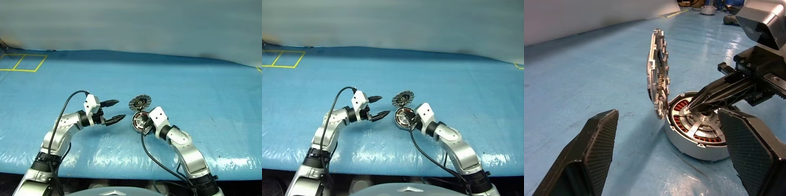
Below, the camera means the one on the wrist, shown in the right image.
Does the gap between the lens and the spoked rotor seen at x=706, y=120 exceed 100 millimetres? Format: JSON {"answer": true}
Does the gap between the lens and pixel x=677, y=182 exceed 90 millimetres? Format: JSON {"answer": true}
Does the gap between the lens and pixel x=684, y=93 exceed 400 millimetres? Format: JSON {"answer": false}
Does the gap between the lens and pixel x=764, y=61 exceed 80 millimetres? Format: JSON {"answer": true}
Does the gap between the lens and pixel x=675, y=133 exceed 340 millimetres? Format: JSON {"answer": false}
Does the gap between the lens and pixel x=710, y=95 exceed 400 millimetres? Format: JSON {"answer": false}
